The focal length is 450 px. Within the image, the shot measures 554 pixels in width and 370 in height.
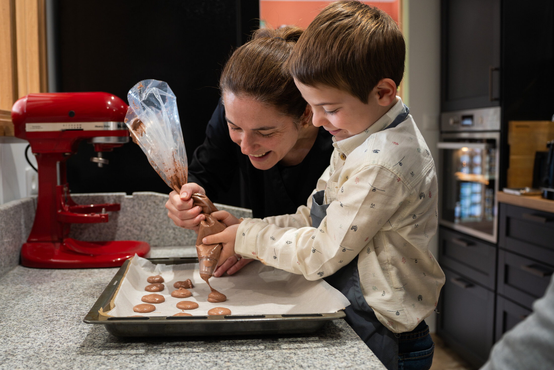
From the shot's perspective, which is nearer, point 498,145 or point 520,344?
point 520,344

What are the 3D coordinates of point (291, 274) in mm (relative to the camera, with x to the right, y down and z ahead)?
(29, 186, 936)

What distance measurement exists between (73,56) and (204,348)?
131 centimetres

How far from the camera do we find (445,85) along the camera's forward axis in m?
2.84

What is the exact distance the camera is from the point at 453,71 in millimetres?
2753

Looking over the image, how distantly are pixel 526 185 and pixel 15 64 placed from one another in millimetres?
2379

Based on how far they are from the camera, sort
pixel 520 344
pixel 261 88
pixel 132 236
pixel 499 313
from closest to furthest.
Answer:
1. pixel 520 344
2. pixel 261 88
3. pixel 132 236
4. pixel 499 313

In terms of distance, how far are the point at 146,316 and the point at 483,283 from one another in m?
2.21

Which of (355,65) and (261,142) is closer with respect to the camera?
(355,65)

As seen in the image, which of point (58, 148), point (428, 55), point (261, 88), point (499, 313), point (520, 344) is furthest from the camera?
point (428, 55)

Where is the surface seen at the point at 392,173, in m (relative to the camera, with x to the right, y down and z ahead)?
(0.18, -0.02, 0.70)

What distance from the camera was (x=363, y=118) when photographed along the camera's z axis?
78cm

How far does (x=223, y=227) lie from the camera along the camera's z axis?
3.08 ft

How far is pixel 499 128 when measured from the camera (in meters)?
2.33

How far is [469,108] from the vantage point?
8.41 ft

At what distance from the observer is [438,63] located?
292cm

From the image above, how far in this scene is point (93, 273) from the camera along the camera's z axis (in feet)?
3.48

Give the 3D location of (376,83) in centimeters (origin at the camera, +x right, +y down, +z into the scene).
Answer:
(17, -17, 77)

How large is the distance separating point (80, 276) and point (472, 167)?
2232 millimetres

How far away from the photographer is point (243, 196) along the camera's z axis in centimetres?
161

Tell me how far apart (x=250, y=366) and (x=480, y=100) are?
7.57 feet

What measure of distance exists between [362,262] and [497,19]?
6.90 ft
